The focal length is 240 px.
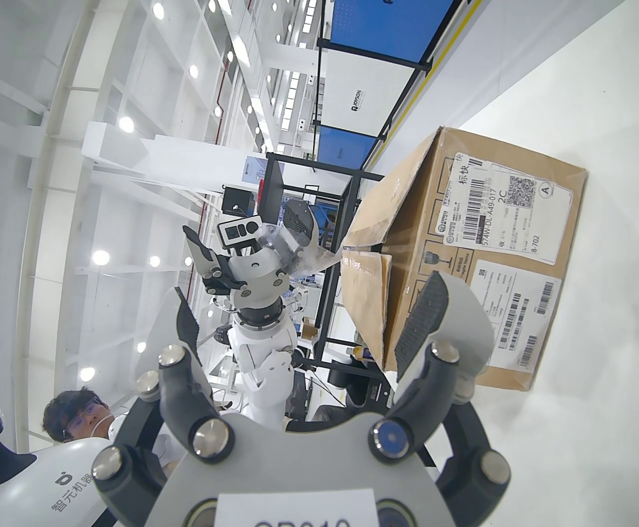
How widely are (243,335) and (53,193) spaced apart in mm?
5056

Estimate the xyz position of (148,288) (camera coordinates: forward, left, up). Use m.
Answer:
(5.121, 3.436, -0.549)

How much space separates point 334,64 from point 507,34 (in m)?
1.575

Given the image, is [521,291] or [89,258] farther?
[89,258]

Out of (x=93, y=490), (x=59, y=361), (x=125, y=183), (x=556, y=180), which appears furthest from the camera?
(x=125, y=183)

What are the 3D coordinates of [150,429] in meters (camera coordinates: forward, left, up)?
(0.073, 0.049, -0.051)

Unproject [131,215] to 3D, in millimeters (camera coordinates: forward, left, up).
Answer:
(4568, 3426, 910)

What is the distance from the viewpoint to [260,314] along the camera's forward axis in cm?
30.9

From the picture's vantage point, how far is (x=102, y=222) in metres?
4.040

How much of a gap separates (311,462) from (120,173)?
5371 mm

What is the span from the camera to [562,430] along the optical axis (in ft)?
0.641

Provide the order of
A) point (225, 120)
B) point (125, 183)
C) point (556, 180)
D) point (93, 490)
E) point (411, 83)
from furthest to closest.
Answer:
1. point (225, 120)
2. point (125, 183)
3. point (411, 83)
4. point (93, 490)
5. point (556, 180)

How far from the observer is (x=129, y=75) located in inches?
142.98

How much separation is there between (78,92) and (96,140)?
81.5cm

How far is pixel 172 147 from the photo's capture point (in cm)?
386.2

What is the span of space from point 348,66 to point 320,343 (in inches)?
104.08

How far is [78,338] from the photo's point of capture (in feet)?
12.330

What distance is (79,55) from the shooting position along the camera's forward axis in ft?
10.488

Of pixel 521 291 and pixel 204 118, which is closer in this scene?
pixel 521 291

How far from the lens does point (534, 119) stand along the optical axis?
0.283m

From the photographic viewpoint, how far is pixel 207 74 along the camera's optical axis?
4.892 m

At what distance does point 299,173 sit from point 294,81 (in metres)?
3.203

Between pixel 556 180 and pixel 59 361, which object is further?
pixel 59 361
